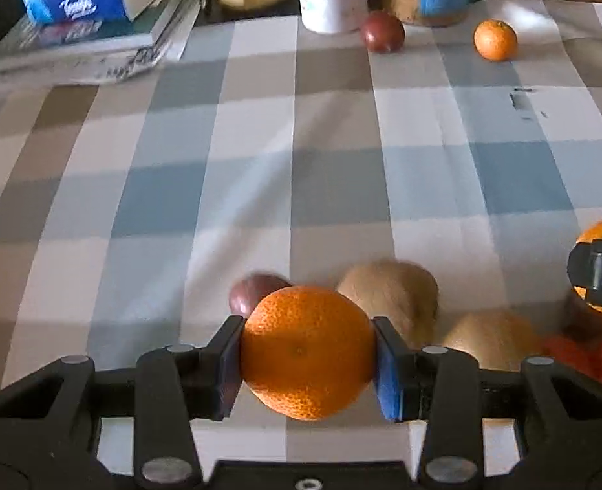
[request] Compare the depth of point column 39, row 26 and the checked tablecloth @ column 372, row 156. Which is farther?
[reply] point column 39, row 26
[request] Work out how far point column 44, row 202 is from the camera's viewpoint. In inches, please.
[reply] 13.6 inches
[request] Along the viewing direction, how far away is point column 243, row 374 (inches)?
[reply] 5.2 inches
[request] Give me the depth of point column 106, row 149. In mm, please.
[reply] 369 millimetres
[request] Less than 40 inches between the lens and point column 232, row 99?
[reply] yes
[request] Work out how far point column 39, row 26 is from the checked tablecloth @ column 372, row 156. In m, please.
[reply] 0.444 metres
